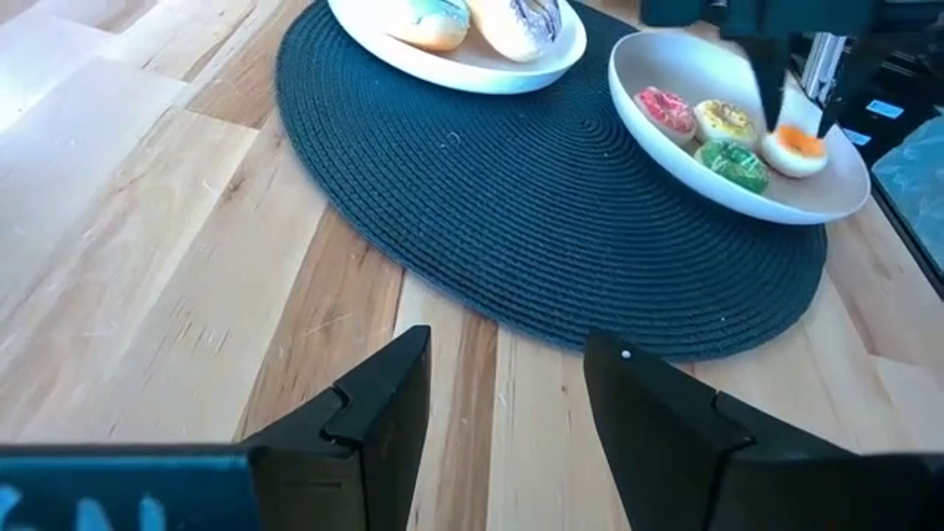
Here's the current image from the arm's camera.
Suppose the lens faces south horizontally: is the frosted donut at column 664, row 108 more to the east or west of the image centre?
West
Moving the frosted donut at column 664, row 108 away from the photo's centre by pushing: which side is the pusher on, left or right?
Left
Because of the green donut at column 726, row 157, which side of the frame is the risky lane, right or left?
Right
